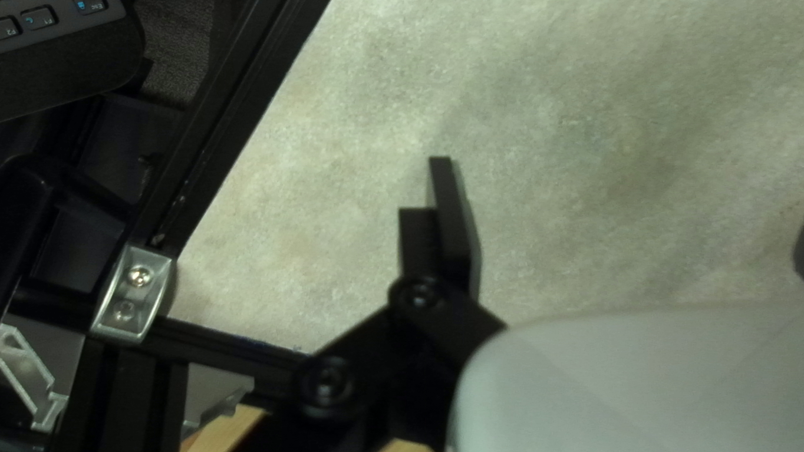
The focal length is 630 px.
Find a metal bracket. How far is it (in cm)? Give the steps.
Position in the image: (131, 297)
Edge pixels: (116, 340), (149, 250)
Apparent size = √((149 − 116)² + (340 − 250)²) = 96 px
Actual size ≈ 3.5 cm
Depth = focal length × actual size / apparent size = 630 × 3.5 / 96 = 23.0 cm
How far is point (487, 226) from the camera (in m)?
0.263
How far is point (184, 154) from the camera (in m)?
0.222
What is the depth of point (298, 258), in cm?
25.3
